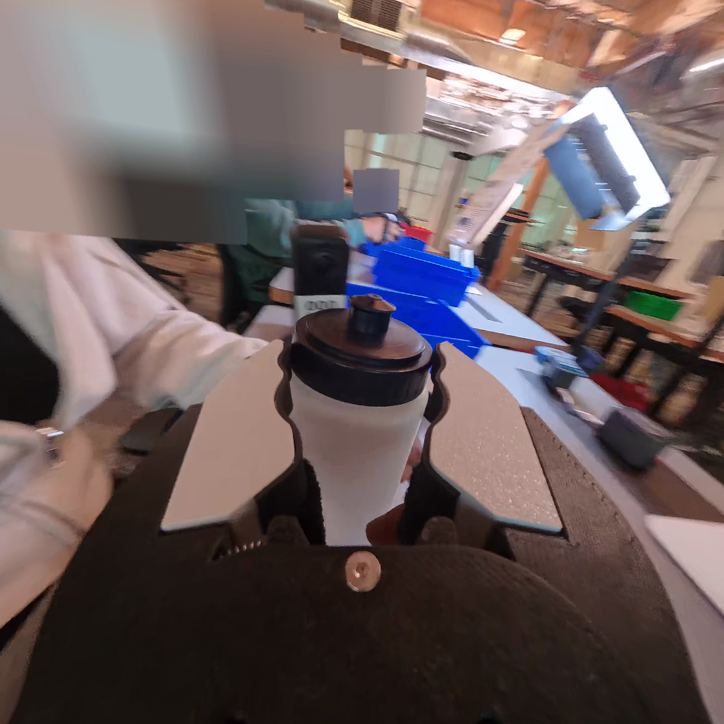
farther from lens, the surface at (307, 396) or the surface at (240, 308): The surface at (240, 308).
farther from lens, the surface at (292, 710) or the surface at (603, 279): The surface at (603, 279).
farther from lens, the surface at (36, 445) or the surface at (665, 92): The surface at (665, 92).
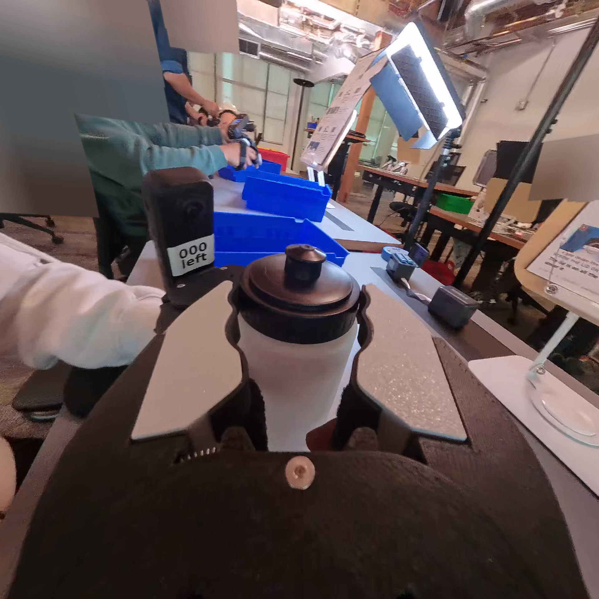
farther from lens, the surface at (250, 269) or the surface at (500, 58): The surface at (500, 58).
farther from lens, the surface at (289, 408) or the surface at (450, 235): The surface at (450, 235).
farther from lens, the surface at (503, 84) or the surface at (484, 161): The surface at (503, 84).
